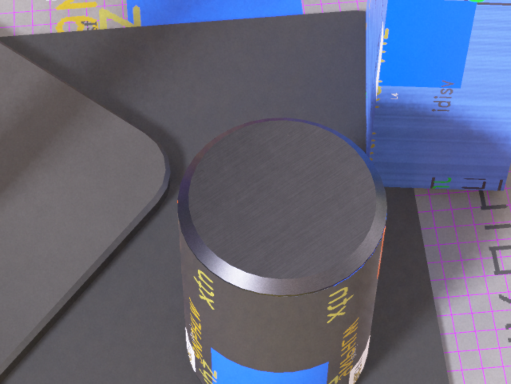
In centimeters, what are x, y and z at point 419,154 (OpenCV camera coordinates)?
(6.9, -1.6, 65.8)

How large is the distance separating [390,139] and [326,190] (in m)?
0.108

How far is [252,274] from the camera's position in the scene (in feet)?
1.739

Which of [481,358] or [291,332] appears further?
[481,358]

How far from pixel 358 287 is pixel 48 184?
177 mm

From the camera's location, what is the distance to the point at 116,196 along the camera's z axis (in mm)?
666

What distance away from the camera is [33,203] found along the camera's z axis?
2.177 ft

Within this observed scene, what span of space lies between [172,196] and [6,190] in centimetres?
7.1

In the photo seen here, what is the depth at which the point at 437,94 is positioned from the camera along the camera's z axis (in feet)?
2.040

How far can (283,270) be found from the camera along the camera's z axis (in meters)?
0.531

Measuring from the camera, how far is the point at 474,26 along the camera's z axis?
0.585 metres

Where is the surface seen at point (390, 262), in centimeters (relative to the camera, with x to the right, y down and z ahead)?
(5.7, 3.0, 66.0)

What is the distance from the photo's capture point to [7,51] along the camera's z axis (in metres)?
0.708

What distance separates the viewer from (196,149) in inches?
27.21

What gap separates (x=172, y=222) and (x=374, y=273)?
0.136 meters

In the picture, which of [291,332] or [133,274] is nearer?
[291,332]

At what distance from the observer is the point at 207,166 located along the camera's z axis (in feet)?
1.817

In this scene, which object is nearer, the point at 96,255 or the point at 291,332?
the point at 291,332

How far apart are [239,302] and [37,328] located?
0.409ft

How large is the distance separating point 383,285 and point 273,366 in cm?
9.5

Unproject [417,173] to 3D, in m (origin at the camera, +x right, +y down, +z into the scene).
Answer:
(0.070, -0.008, 0.670)
